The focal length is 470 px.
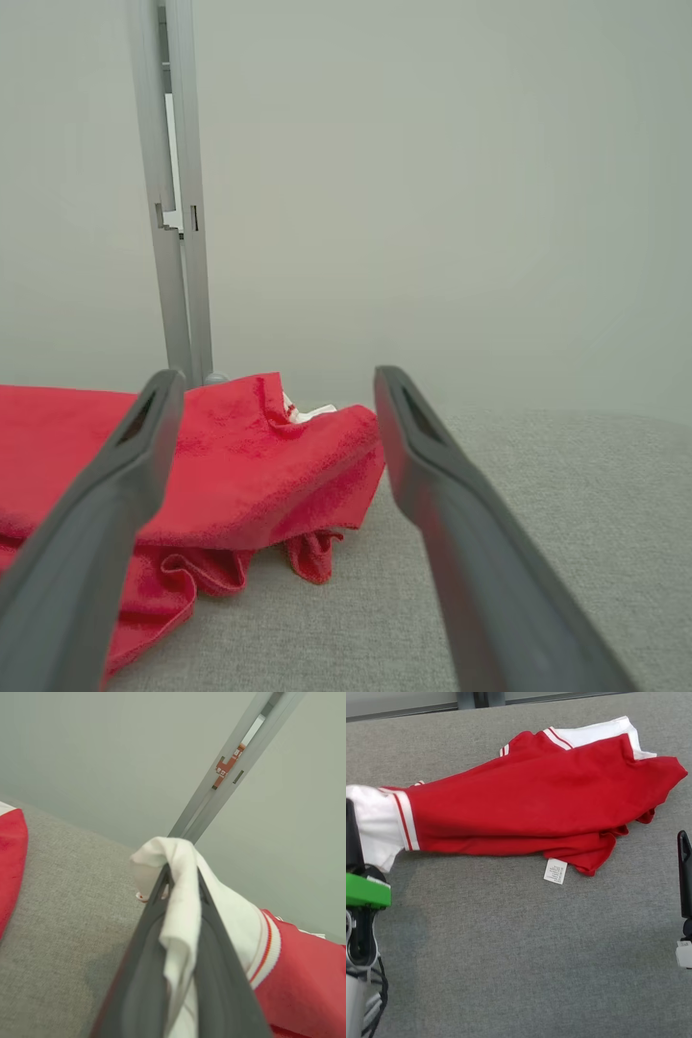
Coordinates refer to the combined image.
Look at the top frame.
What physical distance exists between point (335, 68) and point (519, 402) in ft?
1.846

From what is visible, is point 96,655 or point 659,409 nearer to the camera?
point 96,655

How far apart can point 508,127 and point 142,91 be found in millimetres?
476

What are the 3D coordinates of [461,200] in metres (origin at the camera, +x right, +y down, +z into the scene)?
(0.152, -0.195, 0.673)

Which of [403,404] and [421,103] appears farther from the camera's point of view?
[421,103]

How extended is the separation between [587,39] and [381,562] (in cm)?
65.2

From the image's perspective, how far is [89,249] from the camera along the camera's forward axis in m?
0.656

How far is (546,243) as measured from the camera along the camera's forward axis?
709 millimetres

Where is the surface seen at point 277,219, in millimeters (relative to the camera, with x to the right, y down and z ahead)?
(-94, -176, 656)

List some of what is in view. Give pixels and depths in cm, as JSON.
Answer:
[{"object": "pale wall", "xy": [509, 191], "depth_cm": 67.5}, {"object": "grey upright rail", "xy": [171, 191], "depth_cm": 63.7}]

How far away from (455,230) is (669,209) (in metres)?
0.283

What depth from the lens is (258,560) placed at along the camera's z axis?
25.8 cm

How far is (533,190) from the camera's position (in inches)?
26.70

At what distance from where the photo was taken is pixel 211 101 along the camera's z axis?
58.8cm

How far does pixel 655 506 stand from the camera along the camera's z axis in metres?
0.348

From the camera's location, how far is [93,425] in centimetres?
26.2

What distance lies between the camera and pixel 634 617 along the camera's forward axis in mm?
261

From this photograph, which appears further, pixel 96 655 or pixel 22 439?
pixel 22 439
